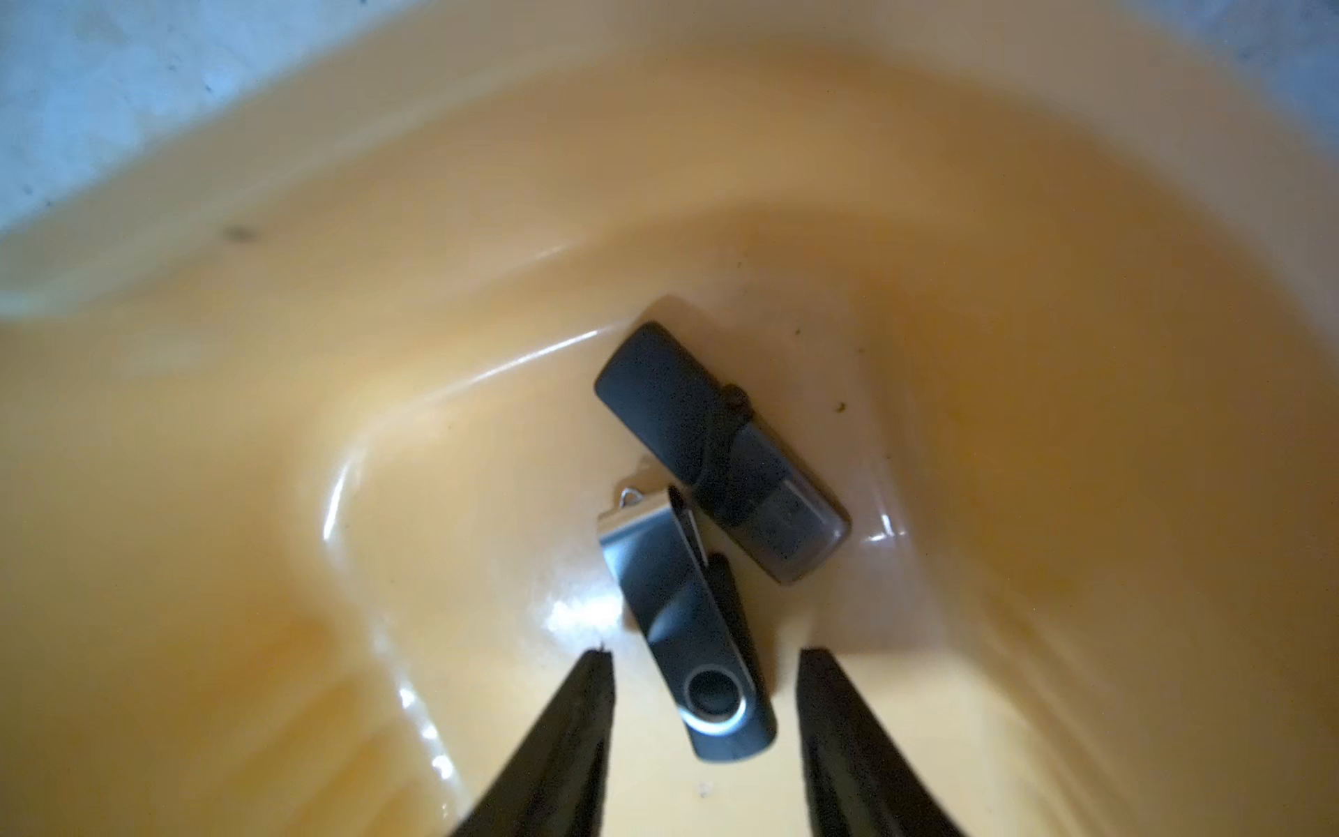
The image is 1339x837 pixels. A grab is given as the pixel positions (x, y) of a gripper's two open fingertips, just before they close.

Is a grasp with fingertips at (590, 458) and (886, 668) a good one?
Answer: No

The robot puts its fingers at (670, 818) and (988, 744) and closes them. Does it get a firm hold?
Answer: No

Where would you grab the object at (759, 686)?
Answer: [[579, 605], [925, 517]]

